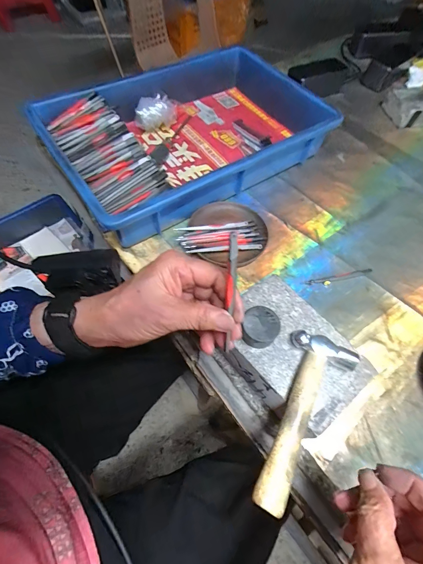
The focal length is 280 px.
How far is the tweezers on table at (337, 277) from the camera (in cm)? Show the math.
Opposite edges: (304, 283), (372, 270)
True size ≈ 9.8 cm
Apparent size = √((372 - 304)² + (283 - 270)²) = 69 px
Depth = focal length · true size / apparent size = 280 · 9.8 / 69 = 39.8 cm
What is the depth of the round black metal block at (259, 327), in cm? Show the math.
Opposite edges: (261, 306), (261, 349)
True size ≈ 4.3 cm
Apparent size = 349 - 306 = 43 px
Depth = focal length · true size / apparent size = 280 · 4.3 / 43 = 28.0 cm
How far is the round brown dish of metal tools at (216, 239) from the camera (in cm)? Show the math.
Opposite edges: (178, 234), (268, 234)
True size ≈ 13.0 cm
Apparent size = 268 - 178 = 90 px
Depth = focal length · true size / apparent size = 280 · 13.0 / 90 = 40.4 cm
